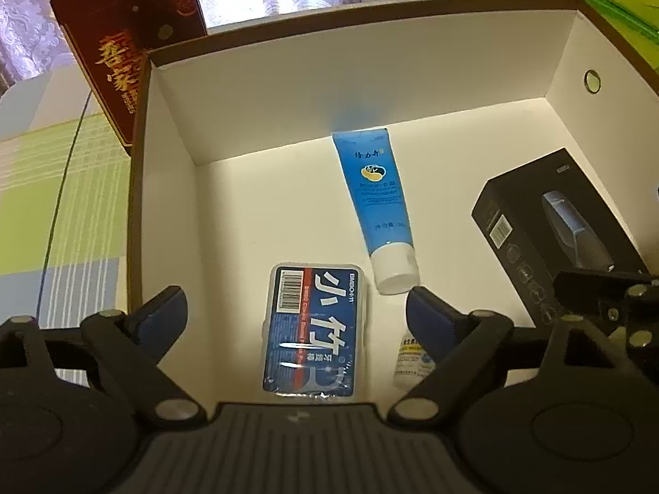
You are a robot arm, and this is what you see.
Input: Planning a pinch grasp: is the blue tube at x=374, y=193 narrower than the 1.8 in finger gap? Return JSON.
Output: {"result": true}
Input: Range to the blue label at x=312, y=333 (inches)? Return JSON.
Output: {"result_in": 8.6}
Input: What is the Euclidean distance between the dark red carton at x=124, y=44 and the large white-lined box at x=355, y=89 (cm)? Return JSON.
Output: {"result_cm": 17.2}
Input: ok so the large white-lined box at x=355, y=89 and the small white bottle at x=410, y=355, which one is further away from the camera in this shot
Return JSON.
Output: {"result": "large white-lined box"}
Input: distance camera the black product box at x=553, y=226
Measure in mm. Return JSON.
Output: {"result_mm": 224}
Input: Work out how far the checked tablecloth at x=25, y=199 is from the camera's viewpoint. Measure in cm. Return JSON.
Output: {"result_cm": 33.0}
